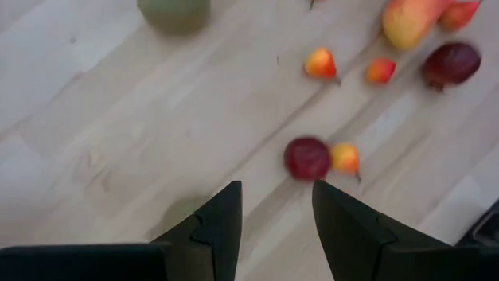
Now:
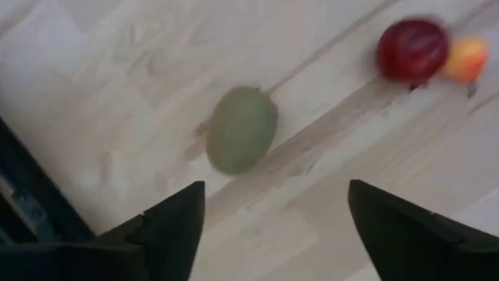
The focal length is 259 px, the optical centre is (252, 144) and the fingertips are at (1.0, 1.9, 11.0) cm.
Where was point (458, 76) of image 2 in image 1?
[345, 170]
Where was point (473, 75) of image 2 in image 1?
[355, 168]
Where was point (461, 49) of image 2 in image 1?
[341, 153]
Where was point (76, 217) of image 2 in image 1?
out of view
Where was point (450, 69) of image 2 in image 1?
[338, 166]
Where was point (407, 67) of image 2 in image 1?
[305, 170]
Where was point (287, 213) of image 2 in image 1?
out of view
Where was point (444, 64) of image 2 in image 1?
[332, 164]
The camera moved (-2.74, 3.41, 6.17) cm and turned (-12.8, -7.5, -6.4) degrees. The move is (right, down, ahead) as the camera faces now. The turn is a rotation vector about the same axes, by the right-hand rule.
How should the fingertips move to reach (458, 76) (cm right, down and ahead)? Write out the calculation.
Same point in image 1: (345, 170)
Lens distortion: small
With the camera's turn undone = (345, 170) rotated by (12.8, 7.5, 6.4) degrees = (385, 125)
Parallax in x = 385 - 458 = -73 px
Pixels from centre = 385 - 252 = 133 px
Depth = (focal length · move right - pixels from centre · move ahead) / parallax = (259 · (-2.74) - 133 · 6.17) / (-73) = (-709.66 - 820.61) / (-73) = -1530.27 / (-73) = 21.0 cm
Right of the camera ≈ 17.0 cm
Down from the camera ≈ -5.6 cm
From the fingertips = (right, down, depth) - fingertips = (17.0, -5.6, 21.0) - (1.0, 1.9, 11.0) = (16.0, -7.5, 10.0) cm
Would the fingertips close on that exact spot? no
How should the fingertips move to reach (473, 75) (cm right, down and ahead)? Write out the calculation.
Same point in image 1: (355, 168)
Lens distortion: small
With the camera's turn undone = (355, 168) rotated by (12.8, 7.5, 6.4) degrees = (396, 124)
Parallax in x = 396 - 473 = -77 px
Pixels from centre = 396 - 252 = 144 px
Depth = (focal length · move right - pixels from centre · move ahead) / parallax = (259 · (-2.74) - 144 · 6.17) / (-77) = (-709.66 - 888.48) / (-77) = -1598.14 / (-77) = 20.8 cm
Right of the camera ≈ 18.1 cm
Down from the camera ≈ -5.6 cm
From the fingertips = (right, down, depth) - fingertips = (18.1, -5.6, 20.8) - (1.0, 1.9, 11.0) = (17.1, -7.5, 9.8) cm
Would the fingertips close on that exact spot? no
